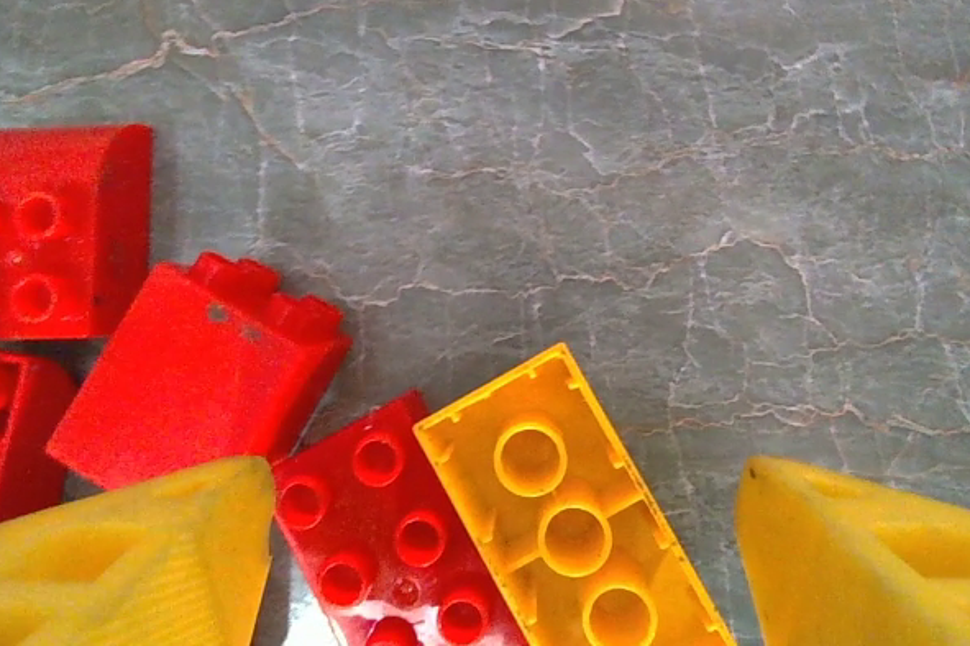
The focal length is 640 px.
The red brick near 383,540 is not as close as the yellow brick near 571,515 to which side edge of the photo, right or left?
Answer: Right.
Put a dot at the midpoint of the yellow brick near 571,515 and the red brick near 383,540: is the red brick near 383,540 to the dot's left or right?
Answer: Left.
